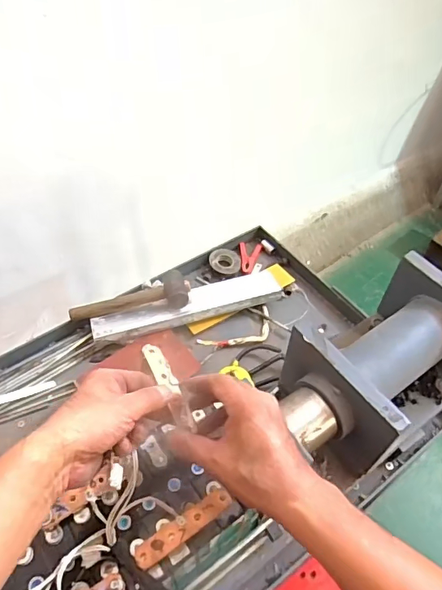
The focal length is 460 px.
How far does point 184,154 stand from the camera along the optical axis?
1.592 m

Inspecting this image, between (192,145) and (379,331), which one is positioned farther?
(192,145)

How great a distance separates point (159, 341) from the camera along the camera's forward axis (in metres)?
0.932

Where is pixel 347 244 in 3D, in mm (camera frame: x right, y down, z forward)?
(588, -236, 2122)

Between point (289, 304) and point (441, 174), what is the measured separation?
1.645 m

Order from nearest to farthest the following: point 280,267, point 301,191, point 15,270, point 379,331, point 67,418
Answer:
point 67,418, point 379,331, point 280,267, point 15,270, point 301,191

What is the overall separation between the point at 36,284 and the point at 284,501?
1275 millimetres

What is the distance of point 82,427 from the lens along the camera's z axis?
37.1 cm

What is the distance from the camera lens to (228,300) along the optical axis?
38.88 inches

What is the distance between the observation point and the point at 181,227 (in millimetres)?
1660

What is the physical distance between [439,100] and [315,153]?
0.671 meters

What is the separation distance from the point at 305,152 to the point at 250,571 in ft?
5.221

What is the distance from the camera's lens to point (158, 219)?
1587 millimetres

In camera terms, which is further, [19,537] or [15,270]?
[15,270]

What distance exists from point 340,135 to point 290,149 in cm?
25.4

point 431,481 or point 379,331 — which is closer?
point 379,331

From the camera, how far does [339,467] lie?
2.382 ft

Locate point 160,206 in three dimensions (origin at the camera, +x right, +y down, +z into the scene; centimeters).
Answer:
(-21.0, -30.6, 158.2)

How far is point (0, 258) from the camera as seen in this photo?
1.355m

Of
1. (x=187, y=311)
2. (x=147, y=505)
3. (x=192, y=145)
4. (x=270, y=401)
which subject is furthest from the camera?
(x=192, y=145)

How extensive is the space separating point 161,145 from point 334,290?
84.2 cm

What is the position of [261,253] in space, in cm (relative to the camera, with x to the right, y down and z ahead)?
(9.8, -10.0, 111.6)

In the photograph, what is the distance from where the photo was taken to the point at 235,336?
38.22 inches
